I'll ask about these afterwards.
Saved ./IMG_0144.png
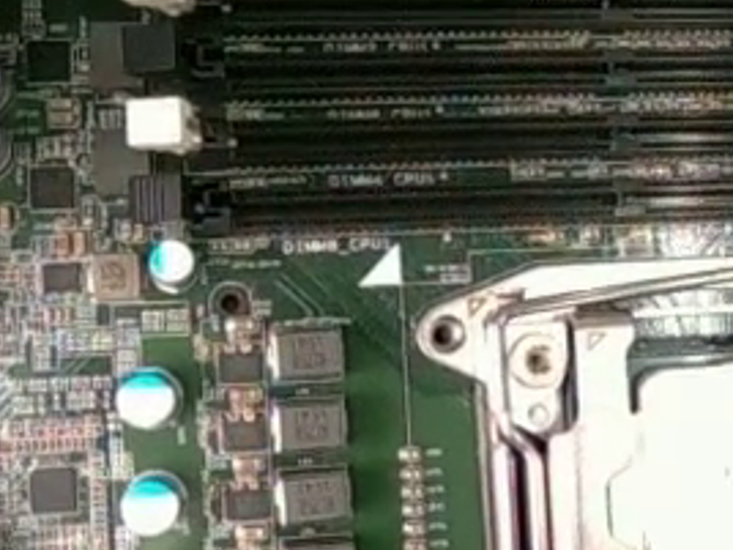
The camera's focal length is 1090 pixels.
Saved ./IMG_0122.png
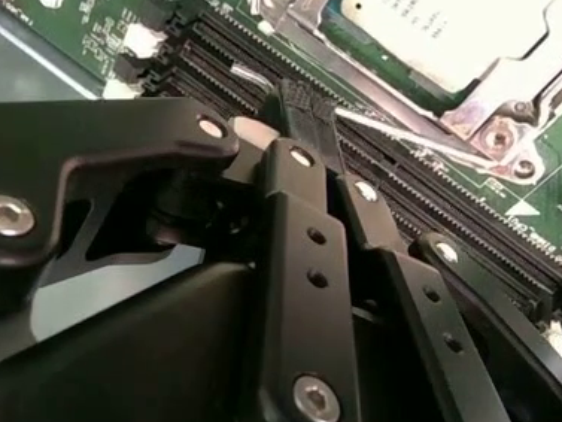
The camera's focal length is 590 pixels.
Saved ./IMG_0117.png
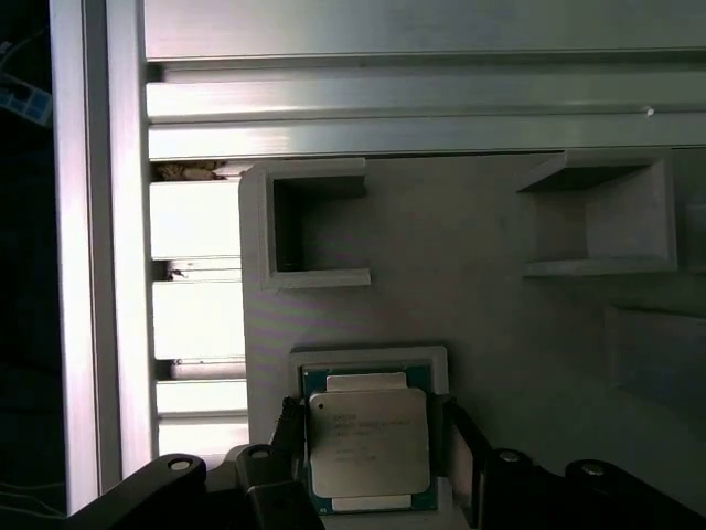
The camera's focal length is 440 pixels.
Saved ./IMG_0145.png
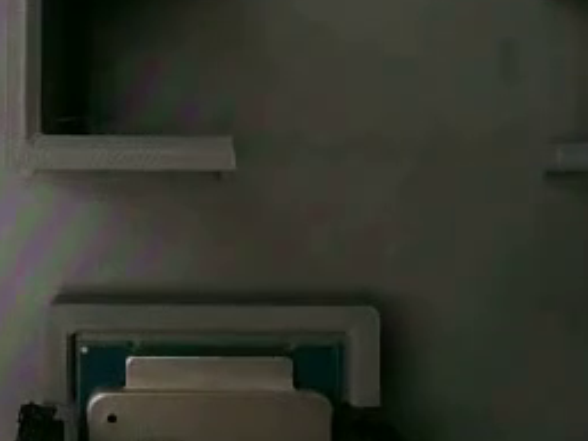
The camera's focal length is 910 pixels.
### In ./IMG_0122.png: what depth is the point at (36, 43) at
7.9 inches

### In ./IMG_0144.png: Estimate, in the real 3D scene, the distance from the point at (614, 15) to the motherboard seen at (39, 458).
4.4 inches

